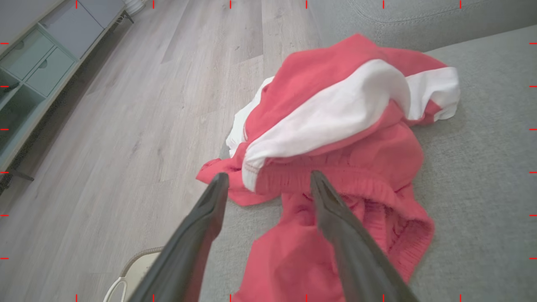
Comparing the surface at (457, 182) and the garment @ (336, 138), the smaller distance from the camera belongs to the garment @ (336, 138).
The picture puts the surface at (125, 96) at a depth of 128.6 cm.
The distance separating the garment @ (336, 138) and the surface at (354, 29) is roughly 39.6 cm.
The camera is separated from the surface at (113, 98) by 133.5 cm.
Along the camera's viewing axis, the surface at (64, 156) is 116.7 cm out.
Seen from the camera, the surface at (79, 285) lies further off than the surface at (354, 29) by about 28.3 cm.
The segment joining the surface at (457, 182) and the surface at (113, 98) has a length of 172.4 cm.
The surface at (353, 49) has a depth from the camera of 13.0 cm.
